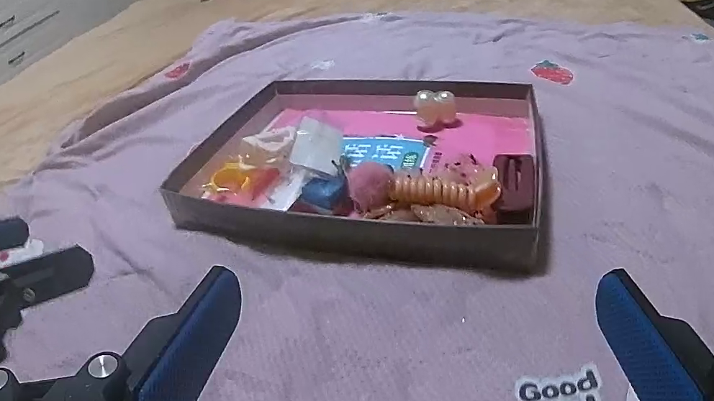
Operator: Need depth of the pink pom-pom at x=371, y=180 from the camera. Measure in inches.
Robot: Along the camera's viewing axis, the pink pom-pom at x=371, y=180 is 12.7 inches out.
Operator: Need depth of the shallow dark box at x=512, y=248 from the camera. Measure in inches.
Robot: Along the camera's viewing axis, the shallow dark box at x=512, y=248 is 10.8 inches out.
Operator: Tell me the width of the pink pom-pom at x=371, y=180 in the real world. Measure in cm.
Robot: The pink pom-pom at x=371, y=180 has a width of 3.4 centimeters.
